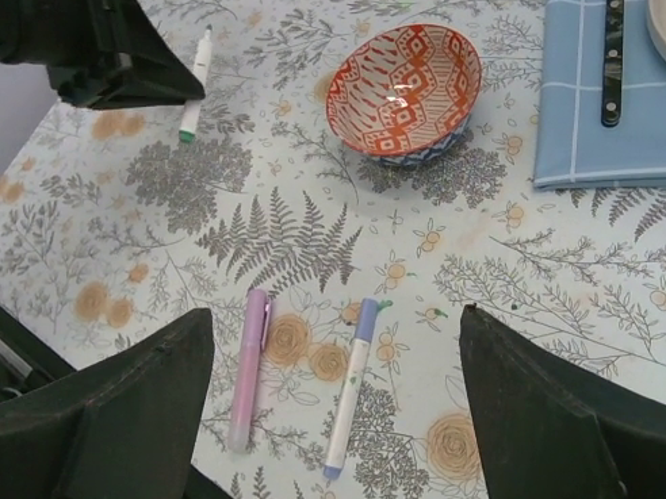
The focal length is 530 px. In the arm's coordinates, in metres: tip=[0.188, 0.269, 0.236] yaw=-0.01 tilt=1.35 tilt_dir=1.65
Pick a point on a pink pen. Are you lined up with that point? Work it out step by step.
Pink pen: at (247, 367)
Spot straight below the gripper: (474, 430)
Offset right in the picture: about -0.155 m
Offset up in the picture: about 0.050 m
Picture right, in the arm's axes = (cos(yaw), sin(yaw)) = (cos(-0.01), sin(-0.01)) = (1.000, -0.010)
Picture up, in the arm's axes = (-sin(yaw), cos(yaw)) = (0.010, 1.000)
Move = offset right * picture right + offset up * picture up = -0.155 * (1.000, -0.010) + 0.050 * (0.010, 1.000) = (-0.154, 0.052) m
New position = tip + move = (0.188, 0.269) + (-0.154, 0.052) = (0.034, 0.321) m
Distance to move = sqrt((-0.154)^2 + 0.052^2) = 0.163 m
Lined up (within 0.02 m)? 0.163 >= 0.02, so no
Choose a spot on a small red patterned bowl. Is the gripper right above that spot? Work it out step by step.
Small red patterned bowl: at (402, 89)
Spot straight below the gripper: (474, 430)
Offset right in the picture: about -0.025 m
Offset up in the picture: about 0.268 m
Picture right, in the arm's axes = (cos(yaw), sin(yaw)) = (cos(-0.01), sin(-0.01)) = (1.000, -0.010)
Picture up, in the arm's axes = (-sin(yaw), cos(yaw)) = (0.010, 1.000)
Move = offset right * picture right + offset up * picture up = -0.025 * (1.000, -0.010) + 0.268 * (0.010, 1.000) = (-0.022, 0.268) m
New position = tip + move = (0.188, 0.269) + (-0.022, 0.268) = (0.166, 0.537) m
Distance to move = sqrt((-0.022)^2 + 0.268^2) = 0.269 m
Lined up (within 0.02 m)? 0.269 >= 0.02, so no
